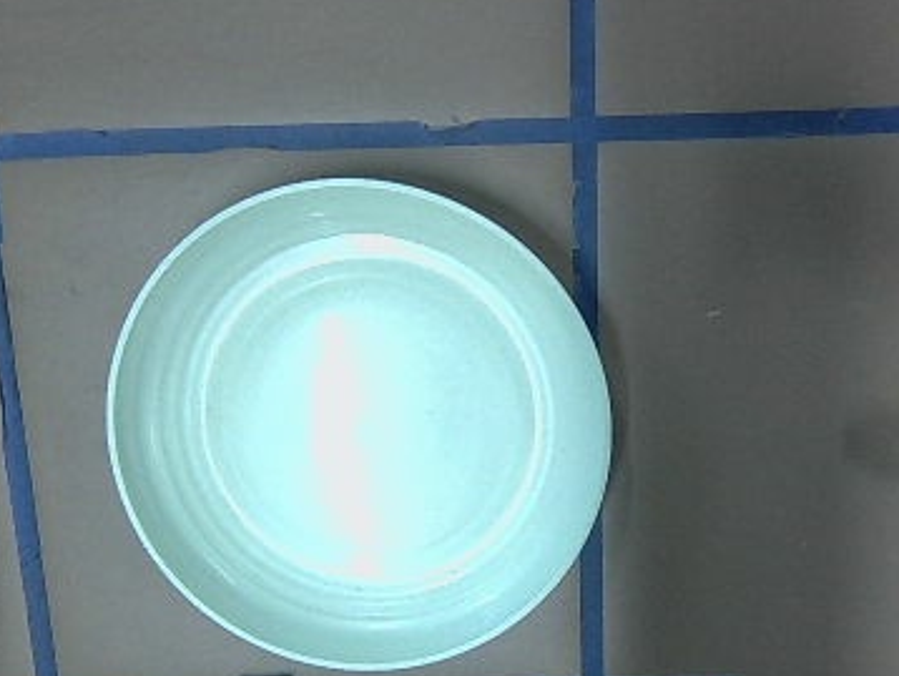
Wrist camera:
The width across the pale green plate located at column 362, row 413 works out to 19.5 centimetres.
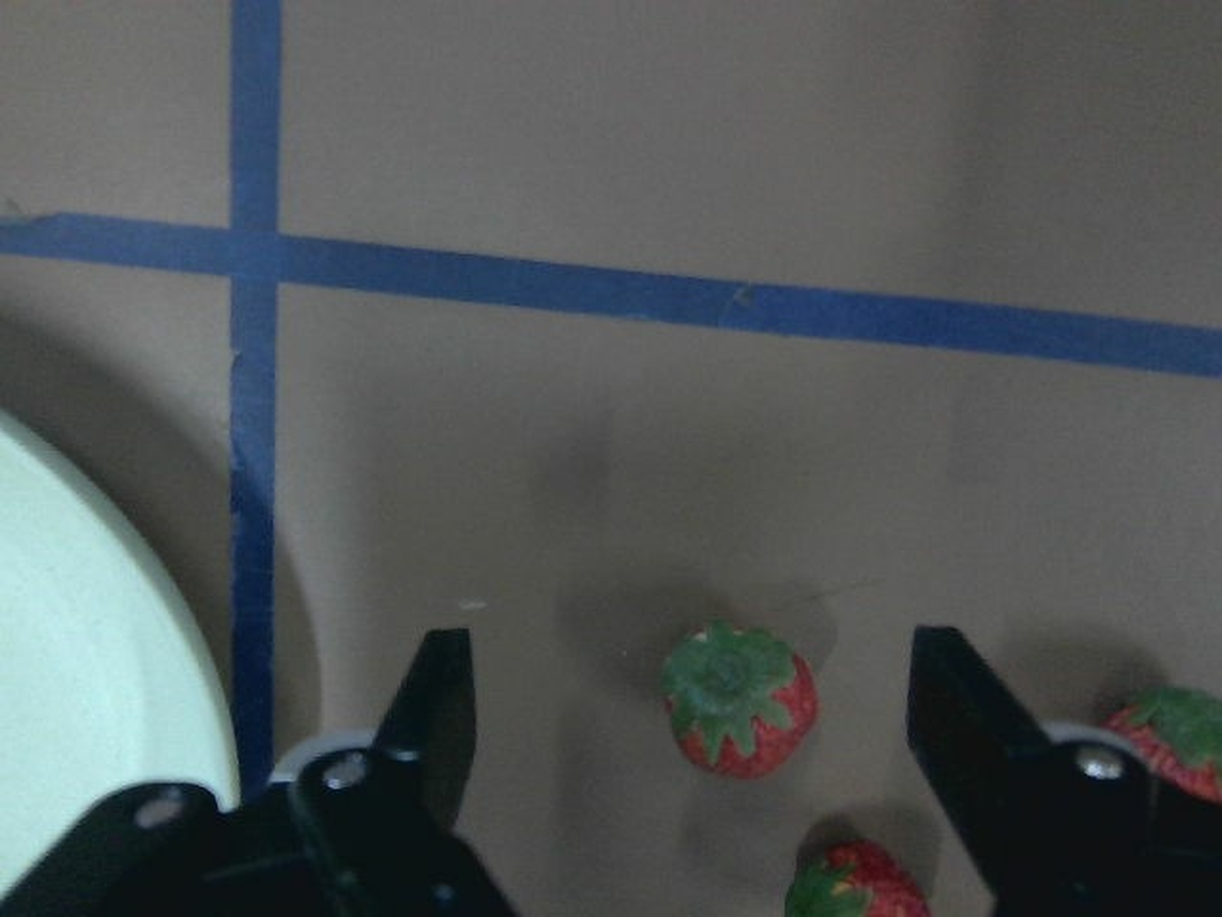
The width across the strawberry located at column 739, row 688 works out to 3.0 centimetres.
